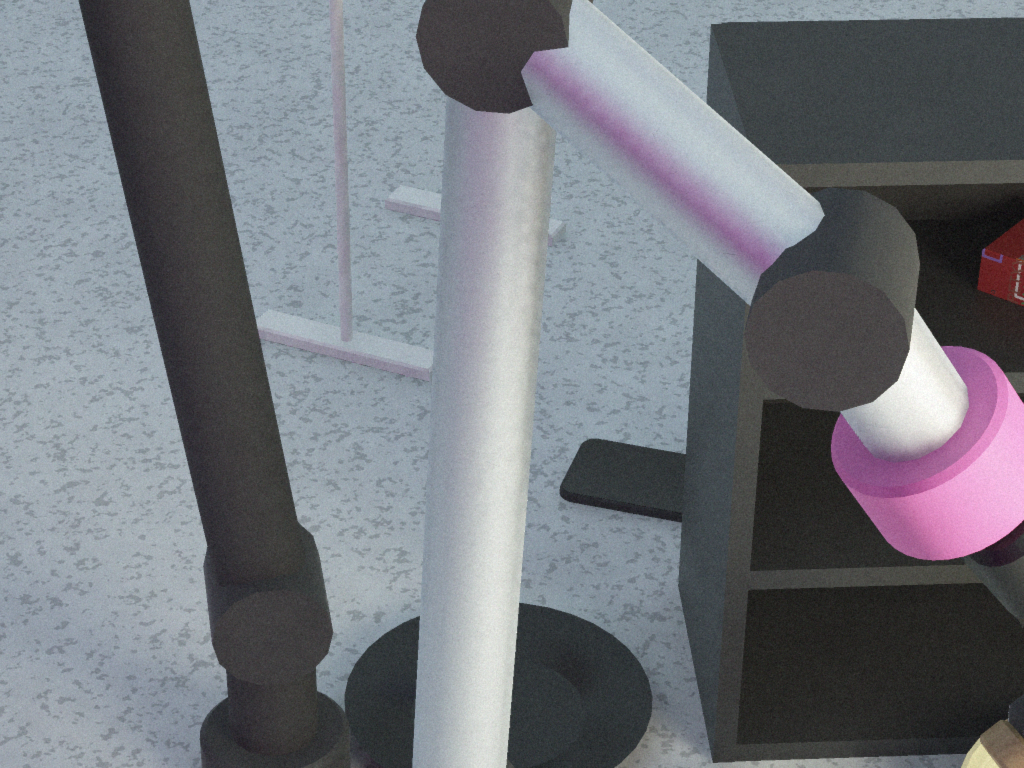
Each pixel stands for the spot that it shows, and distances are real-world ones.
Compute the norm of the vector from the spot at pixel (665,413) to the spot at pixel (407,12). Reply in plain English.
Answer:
Taking depth into account, the spot at pixel (665,413) and the spot at pixel (407,12) are 0.78 m apart.
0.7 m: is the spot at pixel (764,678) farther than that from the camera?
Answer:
yes
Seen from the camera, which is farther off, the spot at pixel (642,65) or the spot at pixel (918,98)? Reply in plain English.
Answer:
Of the spot at pixel (642,65) and the spot at pixel (918,98), the camera is farther from the spot at pixel (918,98).
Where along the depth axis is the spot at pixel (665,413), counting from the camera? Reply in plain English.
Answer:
The depth at the spot at pixel (665,413) is 1.83 m.
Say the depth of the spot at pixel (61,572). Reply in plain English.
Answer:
Measured from the camera, the spot at pixel (61,572) is 1.65 m away.
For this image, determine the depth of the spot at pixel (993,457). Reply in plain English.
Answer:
The spot at pixel (993,457) lies at roughly 0.89 m from the camera.
